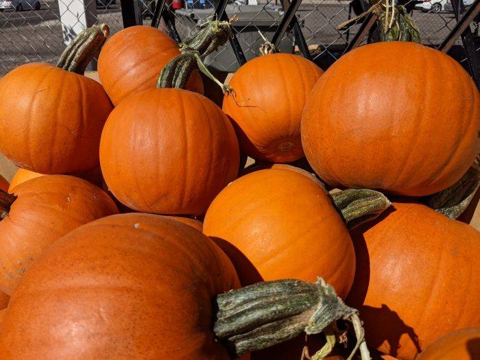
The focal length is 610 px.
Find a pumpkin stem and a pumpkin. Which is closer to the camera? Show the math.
Pumpkin stem: at (280, 315), depth: about 66.9 cm
Pumpkin: at (393, 120), depth: about 83.4 cm
Comparison: 66.9 < 83.4
Closer to the camera: pumpkin stem
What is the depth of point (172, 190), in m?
0.92
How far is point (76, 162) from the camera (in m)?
1.07
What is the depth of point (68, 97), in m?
1.03
